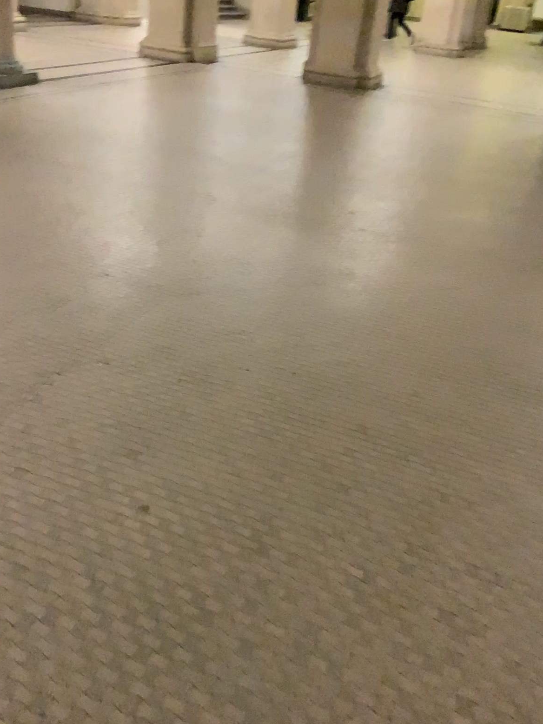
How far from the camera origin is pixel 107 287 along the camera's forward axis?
331cm

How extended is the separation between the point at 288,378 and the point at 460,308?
3.92 feet

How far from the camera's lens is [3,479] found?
2.06m

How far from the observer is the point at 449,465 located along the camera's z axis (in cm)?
237

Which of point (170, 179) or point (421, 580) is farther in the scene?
point (170, 179)

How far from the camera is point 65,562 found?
70.9 inches

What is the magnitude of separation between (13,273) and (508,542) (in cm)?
241

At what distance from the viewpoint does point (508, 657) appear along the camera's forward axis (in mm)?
1712

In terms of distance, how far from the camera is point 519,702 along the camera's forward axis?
1.60 m

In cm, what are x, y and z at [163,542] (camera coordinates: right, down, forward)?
(-28, 47, 191)

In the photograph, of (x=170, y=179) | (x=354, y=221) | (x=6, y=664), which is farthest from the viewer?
(x=170, y=179)

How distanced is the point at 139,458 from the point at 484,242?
3.02 m

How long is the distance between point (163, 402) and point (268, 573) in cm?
84

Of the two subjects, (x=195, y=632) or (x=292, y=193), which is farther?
(x=292, y=193)

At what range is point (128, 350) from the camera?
2810 mm

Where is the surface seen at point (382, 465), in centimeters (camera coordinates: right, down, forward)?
(35, 32, 232)

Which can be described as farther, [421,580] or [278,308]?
[278,308]

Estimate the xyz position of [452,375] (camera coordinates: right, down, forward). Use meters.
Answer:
(0.71, 0.05, 2.92)

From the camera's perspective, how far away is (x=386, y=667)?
164 centimetres

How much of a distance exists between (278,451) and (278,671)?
83 cm

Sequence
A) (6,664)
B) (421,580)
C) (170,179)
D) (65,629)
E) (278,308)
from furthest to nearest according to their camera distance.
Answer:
(170,179), (278,308), (421,580), (65,629), (6,664)

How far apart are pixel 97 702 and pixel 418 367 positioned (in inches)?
73.2

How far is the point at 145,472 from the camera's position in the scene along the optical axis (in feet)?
7.09
